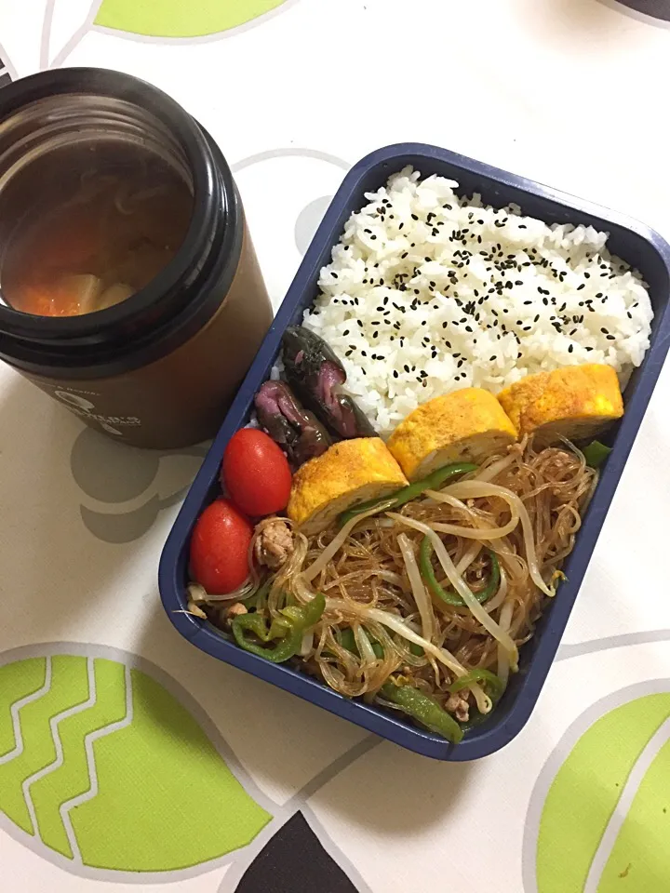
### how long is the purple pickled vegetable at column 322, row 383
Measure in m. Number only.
0.038

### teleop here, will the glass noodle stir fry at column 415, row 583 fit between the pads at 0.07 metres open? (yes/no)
No

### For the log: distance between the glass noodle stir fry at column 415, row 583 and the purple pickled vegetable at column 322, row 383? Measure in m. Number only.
0.064

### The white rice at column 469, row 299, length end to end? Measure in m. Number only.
0.103

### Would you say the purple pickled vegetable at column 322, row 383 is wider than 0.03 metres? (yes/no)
No

